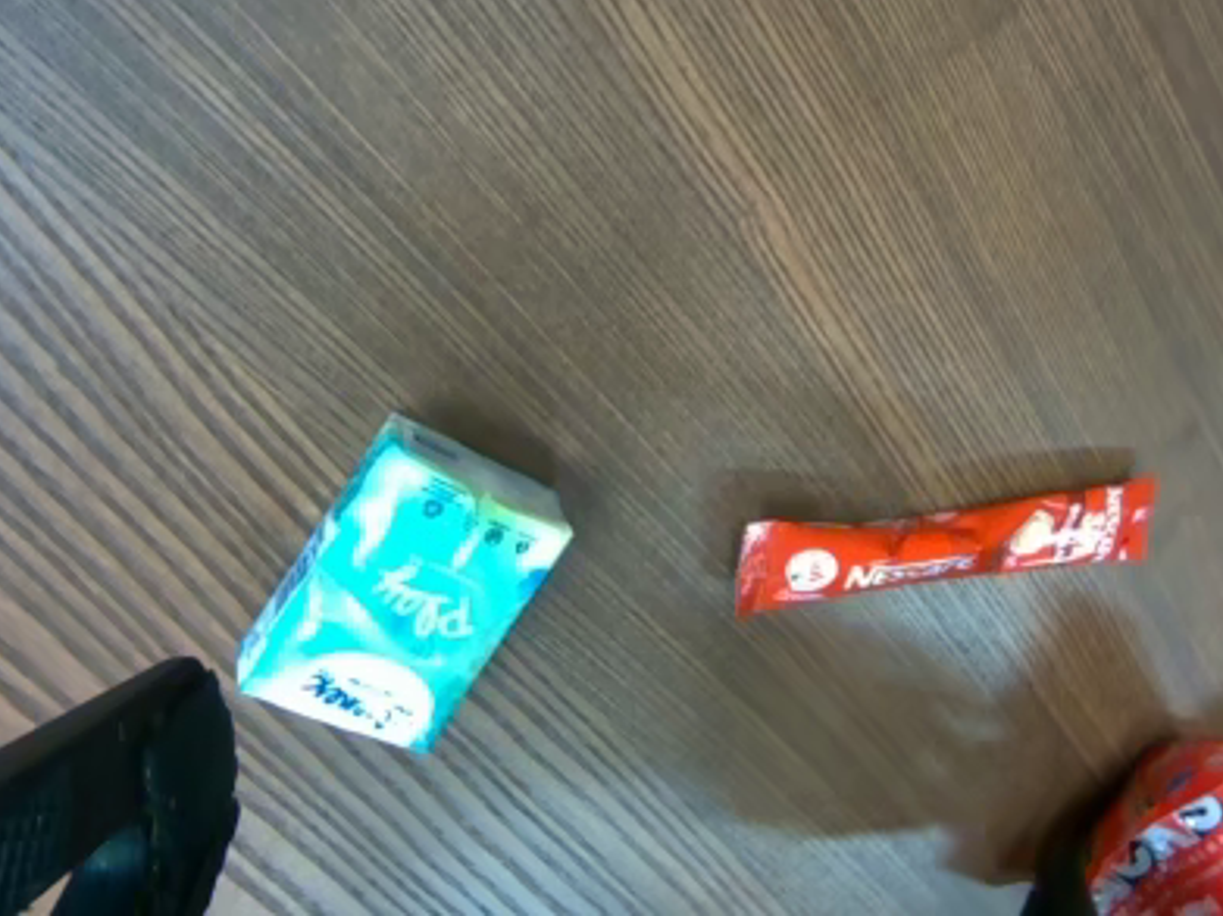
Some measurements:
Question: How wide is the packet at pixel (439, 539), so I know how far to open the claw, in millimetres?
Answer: I'd put it at 52 mm.

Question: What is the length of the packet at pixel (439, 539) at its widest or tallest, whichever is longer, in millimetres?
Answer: My estimate is 74 mm.

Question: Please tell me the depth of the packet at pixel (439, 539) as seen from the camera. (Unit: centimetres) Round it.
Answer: About 24 cm.

